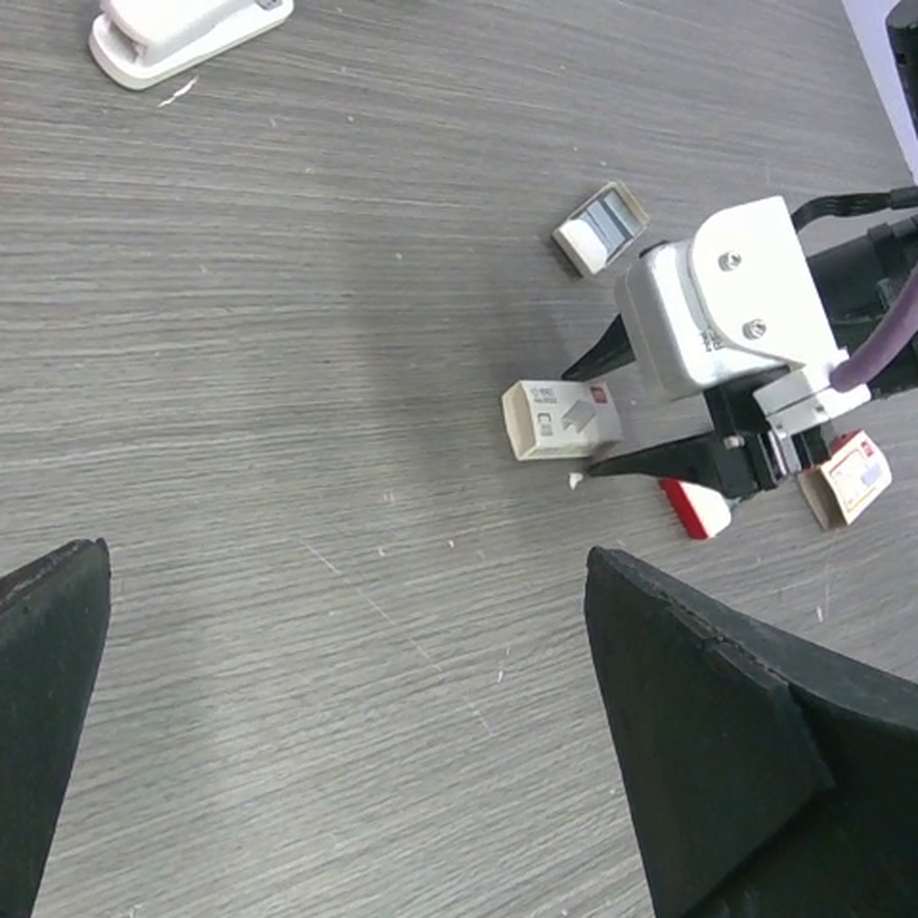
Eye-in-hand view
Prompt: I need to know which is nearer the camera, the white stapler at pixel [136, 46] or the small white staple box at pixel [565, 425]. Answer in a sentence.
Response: Of the white stapler at pixel [136, 46] and the small white staple box at pixel [565, 425], nearest the camera position is the white stapler.

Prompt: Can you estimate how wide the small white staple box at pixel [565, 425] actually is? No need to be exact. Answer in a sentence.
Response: In reality, the small white staple box at pixel [565, 425] is 3 cm wide.

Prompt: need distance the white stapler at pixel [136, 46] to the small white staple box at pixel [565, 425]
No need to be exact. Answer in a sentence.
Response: Measured point to point, the white stapler at pixel [136, 46] and the small white staple box at pixel [565, 425] are 23 cm apart.

